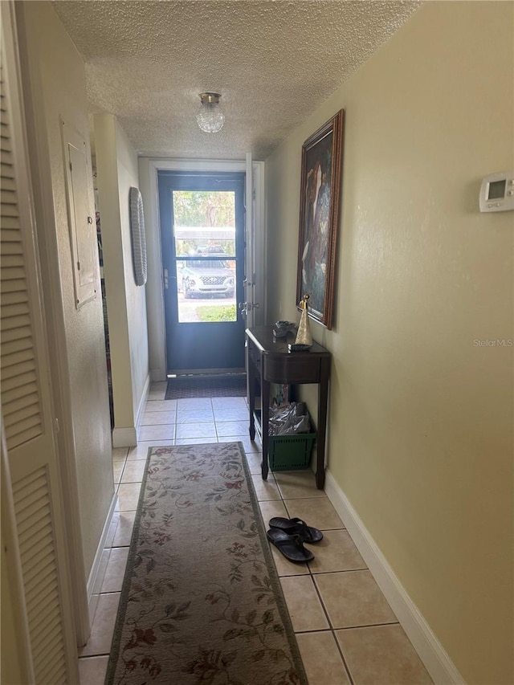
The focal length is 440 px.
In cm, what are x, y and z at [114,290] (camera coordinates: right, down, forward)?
(-94, -34, 293)

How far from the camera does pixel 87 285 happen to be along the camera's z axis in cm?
190

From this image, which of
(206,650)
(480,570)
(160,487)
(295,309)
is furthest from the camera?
(295,309)

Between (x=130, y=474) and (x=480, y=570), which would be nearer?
(x=480, y=570)

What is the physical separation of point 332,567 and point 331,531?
0.27 metres

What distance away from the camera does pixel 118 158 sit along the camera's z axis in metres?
2.87

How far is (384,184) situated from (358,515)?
1.52 metres

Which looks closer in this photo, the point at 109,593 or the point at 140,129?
the point at 109,593

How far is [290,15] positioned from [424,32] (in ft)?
1.46

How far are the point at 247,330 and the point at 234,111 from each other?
4.74 ft

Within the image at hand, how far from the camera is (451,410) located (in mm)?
1352

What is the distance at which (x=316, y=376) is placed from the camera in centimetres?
250

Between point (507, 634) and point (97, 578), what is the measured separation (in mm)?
1518

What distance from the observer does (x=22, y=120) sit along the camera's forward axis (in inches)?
42.4

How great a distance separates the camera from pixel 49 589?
49.8 inches

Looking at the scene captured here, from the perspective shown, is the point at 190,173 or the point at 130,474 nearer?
the point at 130,474

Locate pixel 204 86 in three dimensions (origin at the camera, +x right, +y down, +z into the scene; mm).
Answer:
(-255, -1242, 2152)

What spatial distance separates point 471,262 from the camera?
1.24 metres

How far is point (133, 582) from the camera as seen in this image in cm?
190

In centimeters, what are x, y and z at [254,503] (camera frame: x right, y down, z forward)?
(-2, 90, 249)

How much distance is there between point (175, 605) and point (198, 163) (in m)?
3.73

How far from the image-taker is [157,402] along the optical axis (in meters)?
4.08

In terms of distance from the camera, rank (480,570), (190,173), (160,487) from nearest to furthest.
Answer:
(480,570)
(160,487)
(190,173)
